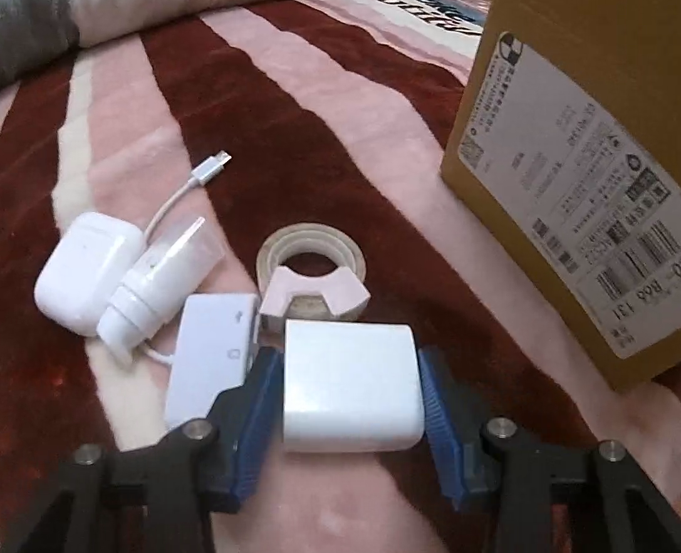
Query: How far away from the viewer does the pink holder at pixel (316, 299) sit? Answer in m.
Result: 0.135 m.
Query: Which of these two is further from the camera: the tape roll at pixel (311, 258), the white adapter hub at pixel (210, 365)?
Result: The tape roll.
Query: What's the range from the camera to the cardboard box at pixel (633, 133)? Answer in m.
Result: 0.090 m.
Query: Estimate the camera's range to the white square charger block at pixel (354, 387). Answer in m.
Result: 0.112 m.
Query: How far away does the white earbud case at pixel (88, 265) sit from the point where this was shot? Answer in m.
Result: 0.131 m.
